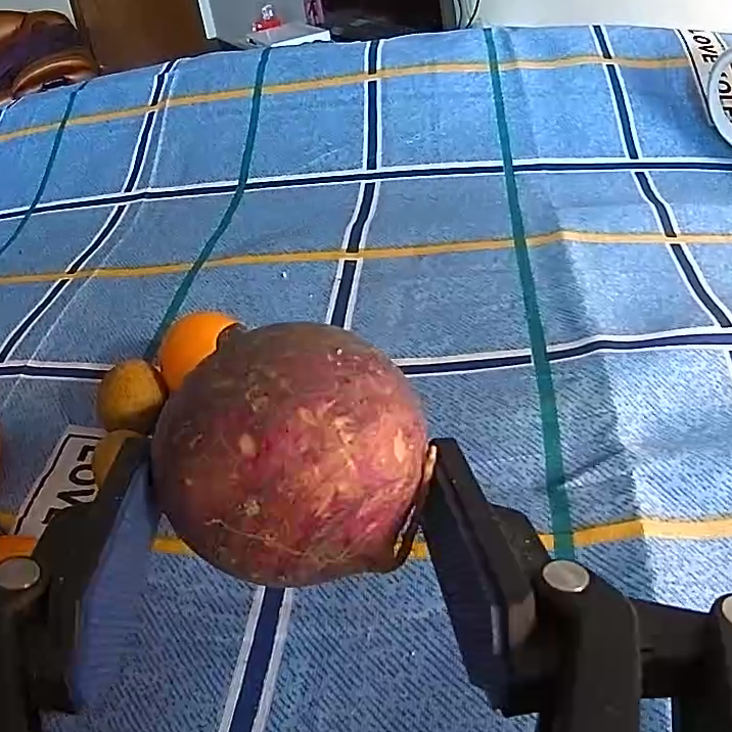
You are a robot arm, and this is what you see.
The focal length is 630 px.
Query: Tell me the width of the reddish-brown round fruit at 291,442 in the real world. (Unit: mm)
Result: 47 mm.
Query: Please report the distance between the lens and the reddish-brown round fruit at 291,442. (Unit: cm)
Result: 9.4 cm.
